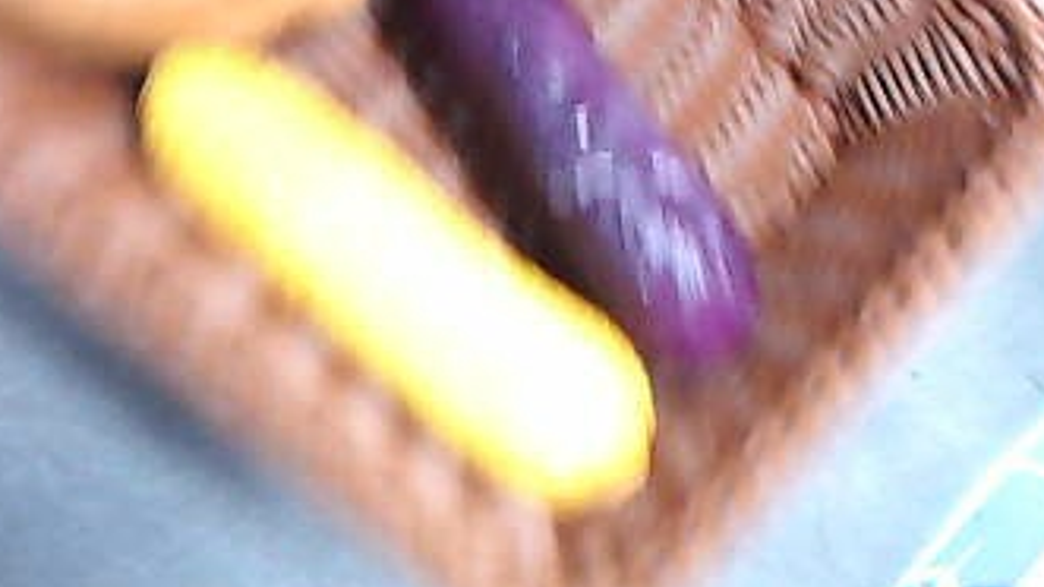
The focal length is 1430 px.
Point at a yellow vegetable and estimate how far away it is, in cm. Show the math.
Pixel: (484, 342)
Edge pixels: (151, 72), (644, 476)
Size in pixels = sqrt((644 - 151)^2 + (476 - 72)^2) = 637 px
Physical size ≈ 13.5 cm
Distance = focal length * physical size / size in pixels = 1430 * 13.5 / 637 = 30.3 cm
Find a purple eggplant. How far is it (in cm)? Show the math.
Pixel: (651, 241)
Edge pixels: (471, 89), (580, 13)
Size in pixels = sqrt((580 - 471)^2 + (89 - 13)^2) = 133 px
Physical size ≈ 3.1 cm
Distance = focal length * physical size / size in pixels = 1430 * 3.1 / 133 = 33.3 cm
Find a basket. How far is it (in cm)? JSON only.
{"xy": [868, 83], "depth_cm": 37.9}
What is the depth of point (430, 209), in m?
0.311
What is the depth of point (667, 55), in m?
0.378
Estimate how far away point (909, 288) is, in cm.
32.3
